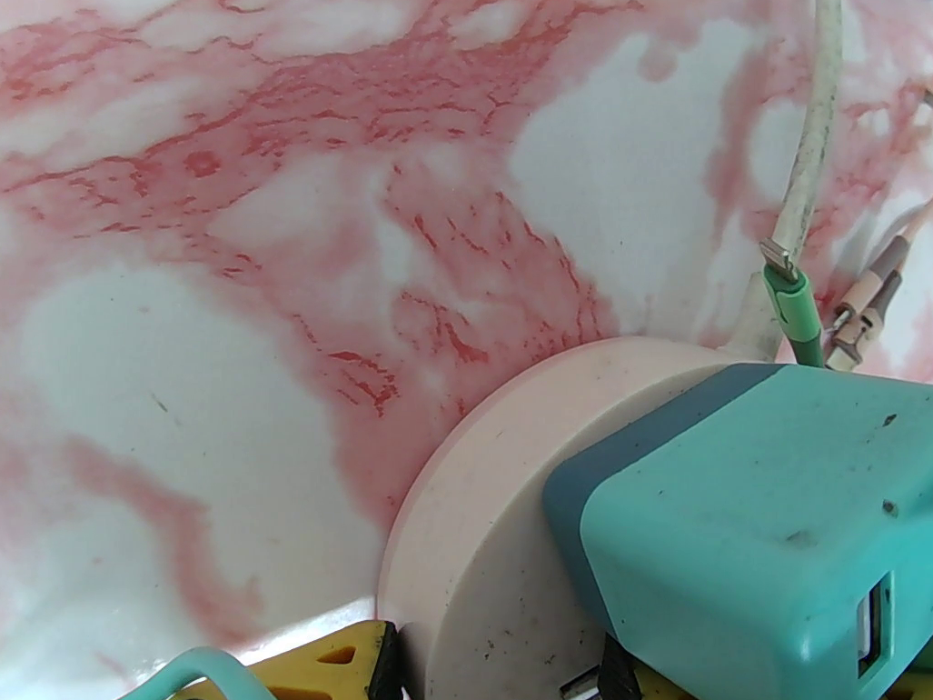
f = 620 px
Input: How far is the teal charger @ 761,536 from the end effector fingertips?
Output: 5.8 centimetres
